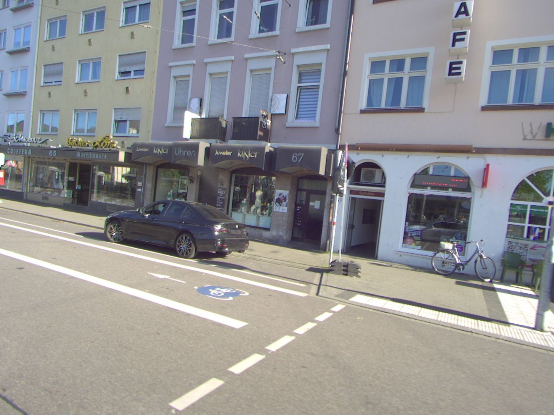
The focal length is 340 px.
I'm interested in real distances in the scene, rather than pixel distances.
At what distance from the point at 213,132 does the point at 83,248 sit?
7.71 metres

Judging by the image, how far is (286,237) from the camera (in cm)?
1374

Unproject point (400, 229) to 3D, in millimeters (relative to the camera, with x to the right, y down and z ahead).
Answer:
(4265, 730, 11622)

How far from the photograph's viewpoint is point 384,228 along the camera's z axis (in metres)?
11.9

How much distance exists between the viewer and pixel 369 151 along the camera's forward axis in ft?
40.1

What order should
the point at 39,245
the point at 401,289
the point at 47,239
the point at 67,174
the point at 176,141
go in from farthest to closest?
the point at 67,174 > the point at 176,141 > the point at 47,239 > the point at 39,245 > the point at 401,289

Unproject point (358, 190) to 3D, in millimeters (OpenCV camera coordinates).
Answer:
(3062, -616, 12788)

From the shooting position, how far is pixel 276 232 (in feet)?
45.6

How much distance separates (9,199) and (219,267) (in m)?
21.7

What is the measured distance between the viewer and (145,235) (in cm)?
961

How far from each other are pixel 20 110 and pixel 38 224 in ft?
47.8

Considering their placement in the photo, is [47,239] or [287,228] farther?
[287,228]

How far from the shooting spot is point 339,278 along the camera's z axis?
838 centimetres

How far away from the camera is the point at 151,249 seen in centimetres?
1019

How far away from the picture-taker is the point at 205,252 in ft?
28.8

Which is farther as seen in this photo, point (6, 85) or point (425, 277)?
point (6, 85)

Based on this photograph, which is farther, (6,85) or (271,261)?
(6,85)

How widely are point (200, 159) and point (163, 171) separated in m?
4.75

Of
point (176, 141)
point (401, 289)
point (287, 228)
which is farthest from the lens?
point (176, 141)

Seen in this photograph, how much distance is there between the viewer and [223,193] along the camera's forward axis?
49.9ft

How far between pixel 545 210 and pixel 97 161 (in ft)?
60.8

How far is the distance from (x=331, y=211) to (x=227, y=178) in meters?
5.08

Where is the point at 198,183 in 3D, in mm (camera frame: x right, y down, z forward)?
(-3651, -1056, 16071)
